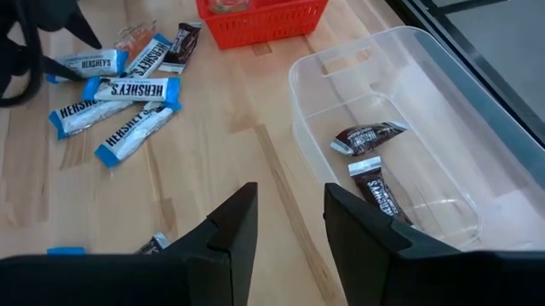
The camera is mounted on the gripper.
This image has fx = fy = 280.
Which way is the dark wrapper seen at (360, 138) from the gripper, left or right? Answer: Right, that's it.
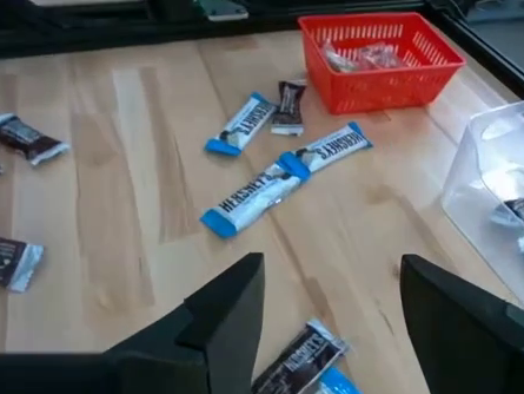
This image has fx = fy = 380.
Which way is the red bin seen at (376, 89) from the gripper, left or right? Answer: Right, that's it.
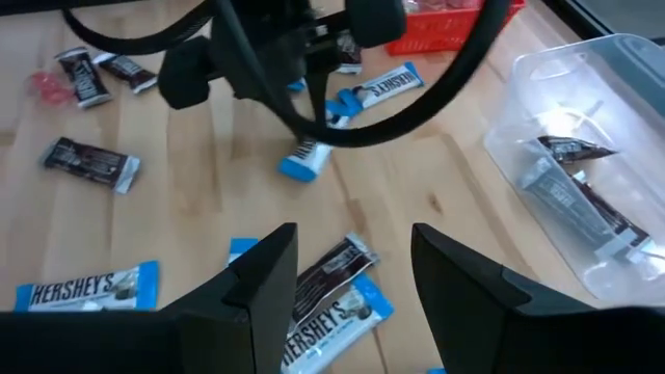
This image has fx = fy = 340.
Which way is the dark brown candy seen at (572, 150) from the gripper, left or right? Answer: Right, that's it.
